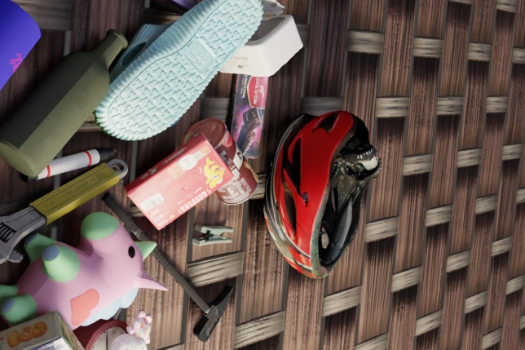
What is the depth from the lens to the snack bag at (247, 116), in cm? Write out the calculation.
Opposite edges: (253, 76), (244, 157)
Real size parallel to the image plane ≈ 12.8 cm
Size in pixels = √((253 - 244)² + (157 - 76)²) = 81 px
Focal length ≈ 750 px
Depth = focal length · real size / size in pixels = 750 · 12.8 / 81 = 118.5 cm
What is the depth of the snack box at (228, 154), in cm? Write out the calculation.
Opposite edges: (195, 122), (247, 200)
Real size parallel to the image plane ≈ 13.8 cm
Size in pixels = √((247 - 195)² + (200 - 122)²) = 94 px
Depth = focal length · real size / size in pixels = 750 · 13.8 / 94 = 110.1 cm
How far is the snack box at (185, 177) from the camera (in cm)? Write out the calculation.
Opposite edges: (138, 209), (217, 153)
Real size parallel to the image plane ≈ 13.5 cm
Size in pixels = √((217 - 138)² + (209 - 153)²) = 97 px
Depth = focal length · real size / size in pixels = 750 · 13.5 / 97 = 104.4 cm
